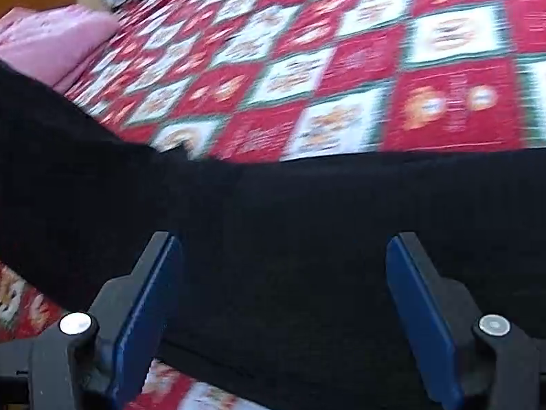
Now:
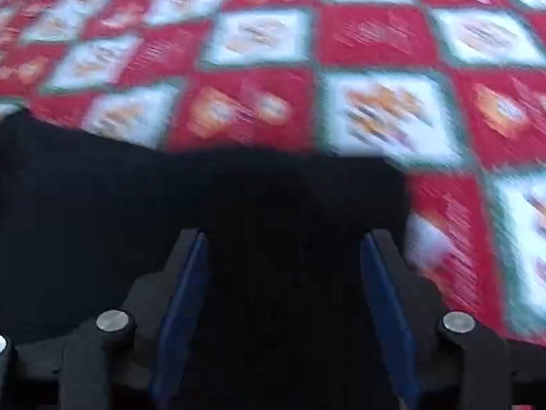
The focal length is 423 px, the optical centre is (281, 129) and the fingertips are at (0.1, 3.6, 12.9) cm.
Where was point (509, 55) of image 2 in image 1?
out of view
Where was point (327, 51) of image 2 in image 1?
[519, 39]
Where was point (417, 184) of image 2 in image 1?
out of view
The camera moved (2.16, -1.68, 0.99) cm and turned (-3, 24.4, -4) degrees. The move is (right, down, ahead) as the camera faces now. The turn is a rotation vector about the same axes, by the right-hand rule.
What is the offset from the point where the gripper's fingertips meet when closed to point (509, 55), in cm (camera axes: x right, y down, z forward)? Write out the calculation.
In image 1: out of view, so can't triangulate
Depth by eye ≈ 29.2 cm
Right of the camera ≈ 17.8 cm
Down from the camera ≈ -5.8 cm
From the fingertips = (right, down, depth) − fingertips = (17.8, -5.8, 29.2) − (0.1, 3.6, 12.9) = (17.7, -9.4, 16.3) cm
Would the fingertips close on that exact spot? no
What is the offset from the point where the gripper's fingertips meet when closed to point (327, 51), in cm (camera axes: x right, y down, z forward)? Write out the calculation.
In image 1: (519, 39)
Lens distortion: too large to triangulate
Depth by eye ≈ 32.0 cm
Right of the camera = (x − centre x) × depth ÷ focal length = (327 − 281) × 32.0 ÷ 423 = 3.5 cm
Down from the camera = (y − centre y) × depth ÷ focal length = (51 − 129) × 32.0 ÷ 423 = -5.9 cm
From the fingertips = (right, down, depth) − fingertips = (3.5, -5.9, 32.0) − (0.1, 3.6, 12.9) = (3.4, -9.5, 19.1) cm
Would the fingertips close on that exact spot? no
